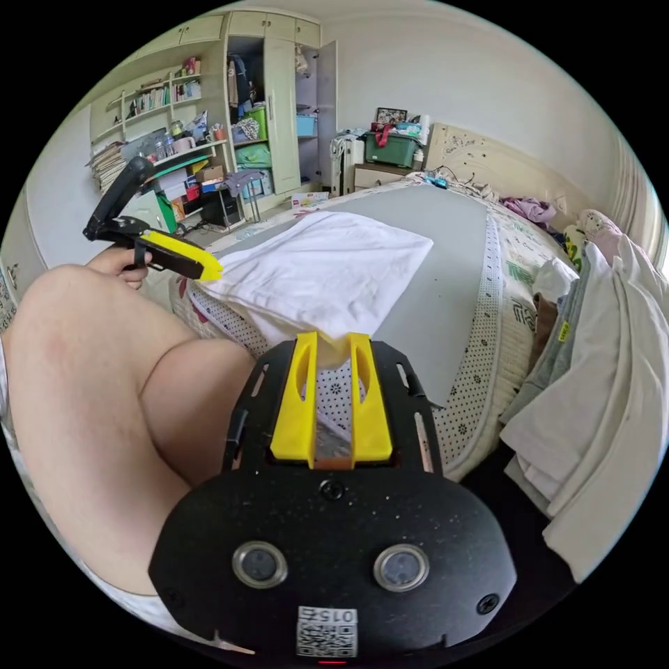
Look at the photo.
Q1. How far back from the lens is the spot at (425, 335) in centimetres?
A1. 21.8 cm from the camera.

Q2. Depth check: which is nearer the camera, the spot at (434, 362) or the spot at (509, 301)?
A2. The spot at (434, 362) is closest.

Q3. distance from camera to the spot at (463, 386) in centimetres?
A3. I'd estimate 17.9 cm.

Q4. From the camera's point of view, which is nearer: the spot at (486, 206) or the spot at (312, 205)?
A4. That's the spot at (312, 205).

Q5. Where along the depth axis is the spot at (463, 228), counting from the camera in centimetres?
A5. 47.3 cm.

